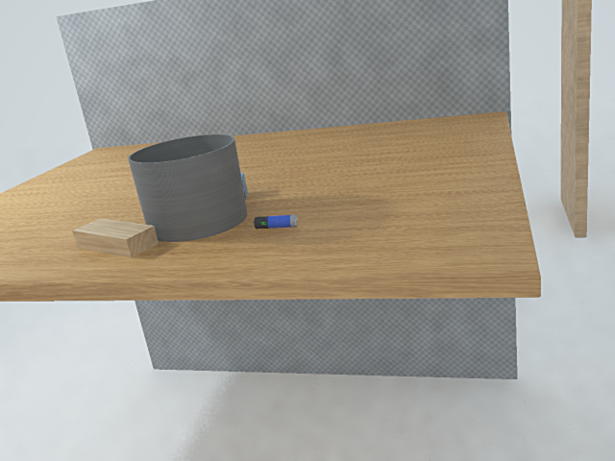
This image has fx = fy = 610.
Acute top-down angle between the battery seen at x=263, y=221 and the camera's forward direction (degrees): 74
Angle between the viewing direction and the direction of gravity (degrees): 69
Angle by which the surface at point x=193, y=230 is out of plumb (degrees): 2
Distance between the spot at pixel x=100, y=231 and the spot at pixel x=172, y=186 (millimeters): 141
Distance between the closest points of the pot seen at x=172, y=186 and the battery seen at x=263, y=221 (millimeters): 39
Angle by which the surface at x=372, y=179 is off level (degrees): 0
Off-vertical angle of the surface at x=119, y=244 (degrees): 0
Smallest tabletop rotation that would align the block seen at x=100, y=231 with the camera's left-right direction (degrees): 35
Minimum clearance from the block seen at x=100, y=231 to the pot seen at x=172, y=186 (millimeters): 9
